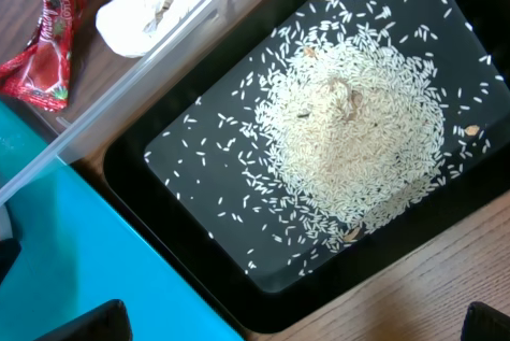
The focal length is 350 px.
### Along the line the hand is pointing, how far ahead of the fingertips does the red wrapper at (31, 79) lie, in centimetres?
18.8 cm

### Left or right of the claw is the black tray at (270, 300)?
Left

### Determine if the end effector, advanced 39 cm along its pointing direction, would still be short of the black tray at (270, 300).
No

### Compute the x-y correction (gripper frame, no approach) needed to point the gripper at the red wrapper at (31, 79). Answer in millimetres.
Left by 192 mm, up by 42 mm

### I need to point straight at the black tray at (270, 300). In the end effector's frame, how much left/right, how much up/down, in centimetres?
Left by 2.3 cm, down by 14.3 cm

